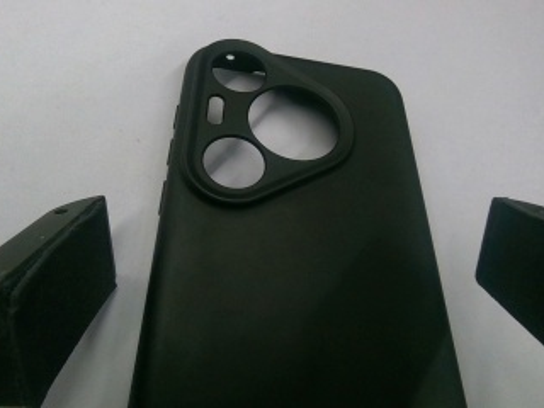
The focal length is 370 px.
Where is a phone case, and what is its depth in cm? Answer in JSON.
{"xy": [294, 255], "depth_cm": 9.7}
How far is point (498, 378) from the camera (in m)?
0.102
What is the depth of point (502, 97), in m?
0.159
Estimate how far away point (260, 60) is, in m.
0.125
